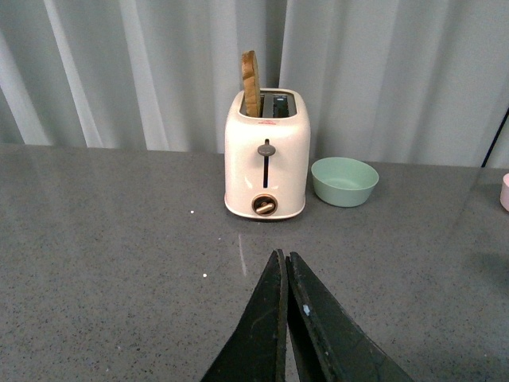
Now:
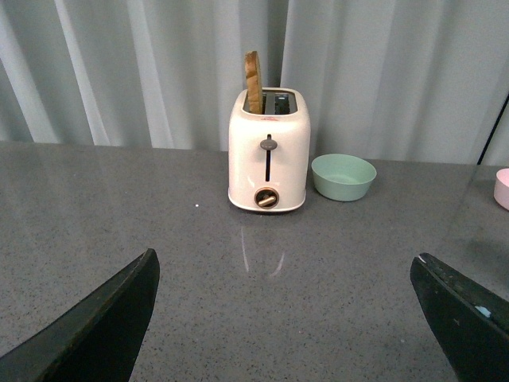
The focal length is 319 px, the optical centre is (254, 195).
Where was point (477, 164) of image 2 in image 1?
[482, 166]
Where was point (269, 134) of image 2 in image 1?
[267, 139]
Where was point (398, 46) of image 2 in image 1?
[401, 45]
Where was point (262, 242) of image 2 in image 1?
[259, 251]
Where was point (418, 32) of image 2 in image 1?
[422, 30]
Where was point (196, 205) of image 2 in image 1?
[192, 212]
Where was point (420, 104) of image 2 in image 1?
[423, 105]
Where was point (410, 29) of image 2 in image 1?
[414, 27]
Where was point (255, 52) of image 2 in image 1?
[252, 52]
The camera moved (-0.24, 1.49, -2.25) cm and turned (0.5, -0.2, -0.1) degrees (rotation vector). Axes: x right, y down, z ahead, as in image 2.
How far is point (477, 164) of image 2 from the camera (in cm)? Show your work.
Match in image 1: (482, 166)
Lens distortion: small
Without the rotation = (482, 166) rotated by (-0.5, 0.2, 0.1) degrees = (484, 169)
Shift in x = 484 - 477 = 7 px, too small to triangulate
Depth ~ 75.1 cm
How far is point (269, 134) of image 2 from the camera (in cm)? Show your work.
Match in image 1: (267, 139)
Lens distortion: small
Without the rotation = (267, 139) rotated by (-0.5, 0.2, 0.1) degrees = (268, 142)
Shift in y = 142 - 134 = 8 px, too small to triangulate
Depth ~ 45.6 cm
